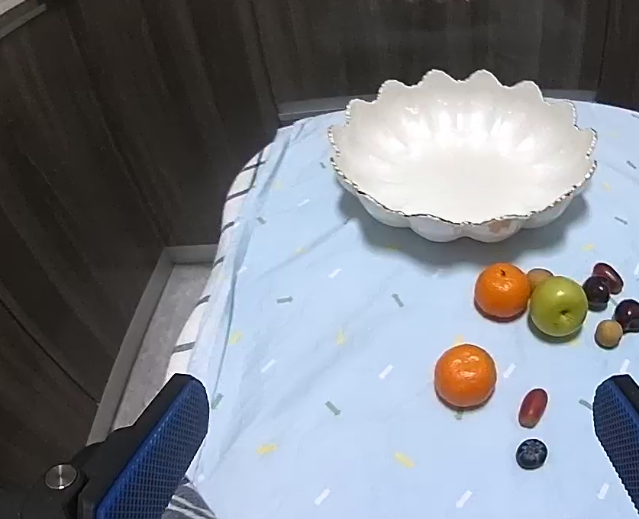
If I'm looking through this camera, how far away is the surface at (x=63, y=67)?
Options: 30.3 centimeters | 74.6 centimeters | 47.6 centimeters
74.6 centimeters
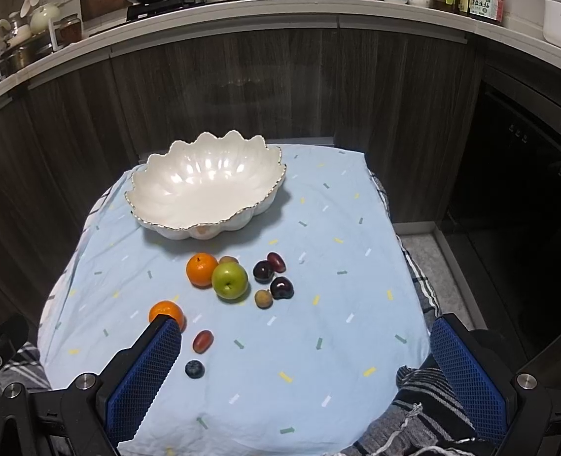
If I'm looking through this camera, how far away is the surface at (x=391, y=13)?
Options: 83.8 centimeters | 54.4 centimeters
54.4 centimeters
